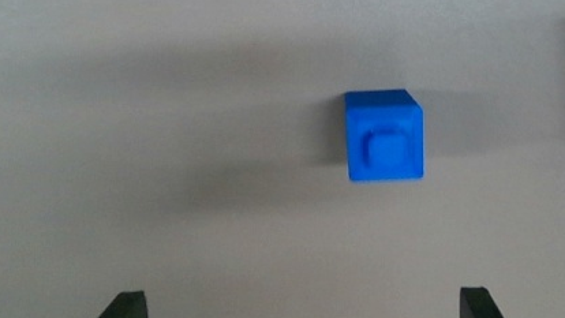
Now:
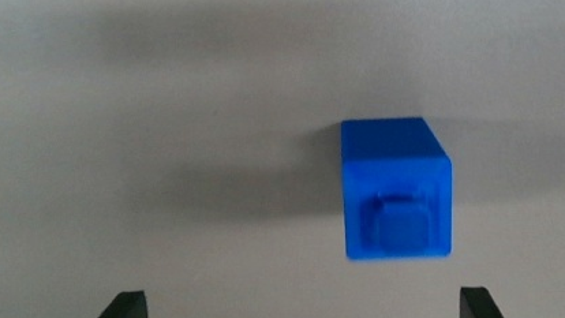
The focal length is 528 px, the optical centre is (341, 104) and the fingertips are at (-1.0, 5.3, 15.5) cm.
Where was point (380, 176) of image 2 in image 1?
[372, 118]
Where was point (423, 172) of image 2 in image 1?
[403, 115]
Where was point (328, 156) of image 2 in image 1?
[334, 119]
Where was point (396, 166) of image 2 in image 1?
[383, 111]
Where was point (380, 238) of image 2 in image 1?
[372, 161]
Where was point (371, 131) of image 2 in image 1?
[367, 95]
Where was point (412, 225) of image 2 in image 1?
[395, 151]
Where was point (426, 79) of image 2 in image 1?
[408, 61]
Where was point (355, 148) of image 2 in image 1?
[354, 101]
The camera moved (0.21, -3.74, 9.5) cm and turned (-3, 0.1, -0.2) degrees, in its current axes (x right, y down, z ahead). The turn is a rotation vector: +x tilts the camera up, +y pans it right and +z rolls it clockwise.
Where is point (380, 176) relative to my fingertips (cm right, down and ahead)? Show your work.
In image 1: (372, 118)
Lens distortion: small
With the camera's turn undone = (372, 118) rotated by (3, -0.1, 0.2) degrees = (371, 90)
Parallax in y = 90 - 176 = -86 px
Pixels from centre = 90 - 104 = -14 px
Depth = (focal length * move down - pixels from centre * move ahead) / parallax = (528 * (-3.74) - (-14) * 9.5) / (-86) = (-1974.72 - (-133)) / (-86) = -1841.72 / (-86) = 21.4 cm
Right of the camera = (x - centre x) * depth / focal length = (380 - 341) * 21.4 / 528 = 1.6 cm
Down from the camera = (y - centre y) * depth / focal length = (176 - 104) * 21.4 / 528 = 2.9 cm
From the fingertips = (right, down, depth) - fingertips = (1.6, 2.9, 21.4) - (-1.0, 5.3, 15.5) = (2.6, -2.4, 5.9) cm
Is that point where the fingertips would close? no
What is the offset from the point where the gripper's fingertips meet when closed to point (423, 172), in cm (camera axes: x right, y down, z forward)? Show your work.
In image 1: (403, 115)
Lens distortion: small
With the camera's turn undone = (403, 115) rotated by (3, -0.1, 0.2) degrees = (402, 88)
Parallax in y = 88 - 172 = -84 px
Pixels from centre = 88 - 104 = -16 px
Depth = (focal length * move down - pixels from centre * move ahead) / parallax = (528 * (-3.74) - (-16) * 9.5) / (-84) = (-1974.72 - (-152)) / (-84) = -1822.72 / (-84) = 21.7 cm
Right of the camera = (x - centre x) * depth / focal length = (423 - 341) * 21.7 / 528 = 3.4 cm
Down from the camera = (y - centre y) * depth / focal length = (172 - 104) * 21.7 / 528 = 2.8 cm
From the fingertips = (right, down, depth) - fingertips = (3.4, 2.8, 21.7) - (-1.0, 5.3, 15.5) = (4.4, -2.5, 6.2) cm
Is that point where the fingertips would close? no
